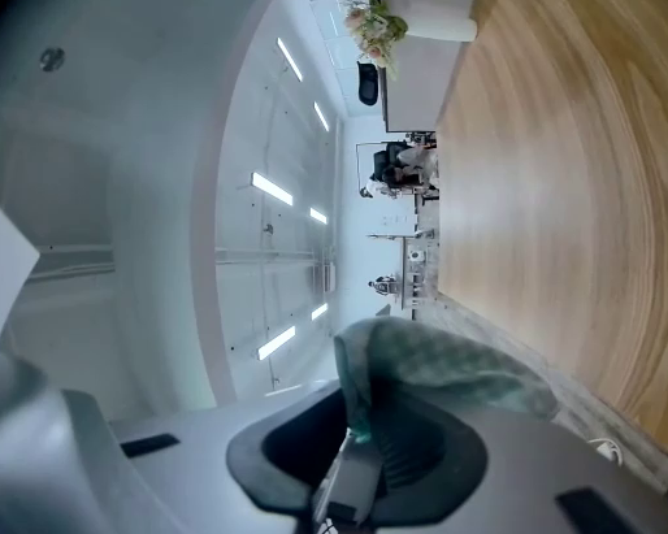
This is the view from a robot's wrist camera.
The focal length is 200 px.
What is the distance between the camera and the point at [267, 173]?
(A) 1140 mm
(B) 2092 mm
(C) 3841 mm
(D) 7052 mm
(C)
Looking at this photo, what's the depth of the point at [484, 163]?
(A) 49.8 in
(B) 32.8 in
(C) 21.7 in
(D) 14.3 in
(D)
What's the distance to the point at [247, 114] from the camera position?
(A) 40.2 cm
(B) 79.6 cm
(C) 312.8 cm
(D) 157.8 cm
(C)
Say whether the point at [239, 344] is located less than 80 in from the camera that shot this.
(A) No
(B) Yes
(A)
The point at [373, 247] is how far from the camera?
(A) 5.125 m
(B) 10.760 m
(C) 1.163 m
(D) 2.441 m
(A)
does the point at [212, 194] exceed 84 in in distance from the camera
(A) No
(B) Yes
(A)
